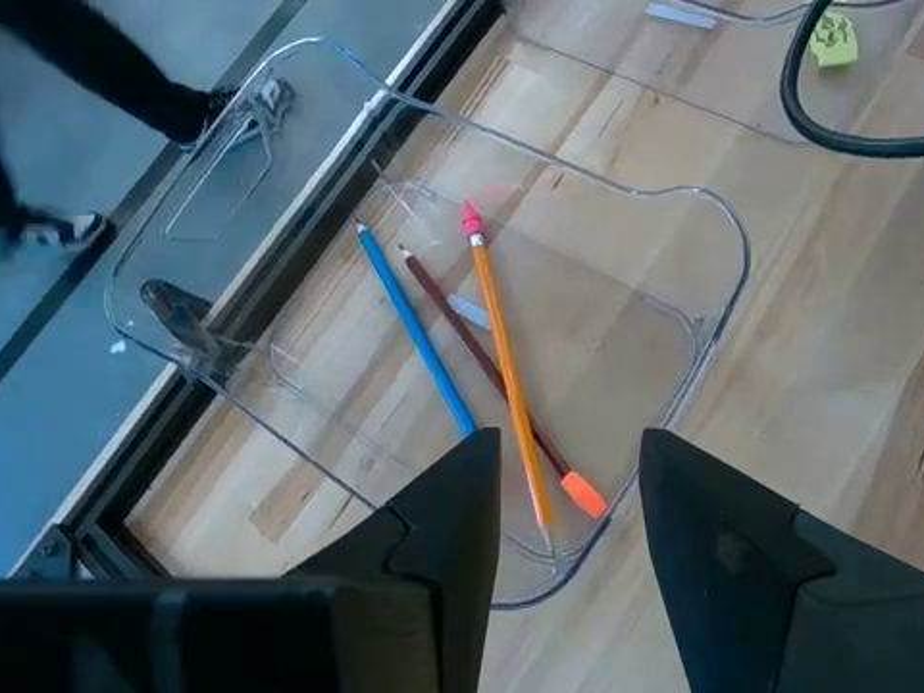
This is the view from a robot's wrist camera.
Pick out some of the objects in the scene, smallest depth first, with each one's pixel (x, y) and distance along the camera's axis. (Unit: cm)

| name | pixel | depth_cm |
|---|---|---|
| dark red pencil | [574, 484] | 30.7 |
| clear plastic tray | [616, 299] | 34.0 |
| yellow-green block | [834, 43] | 35.3 |
| orange pencil | [472, 224] | 36.4 |
| clear plastic tray | [732, 68] | 36.6 |
| blue pencil | [370, 245] | 38.0 |

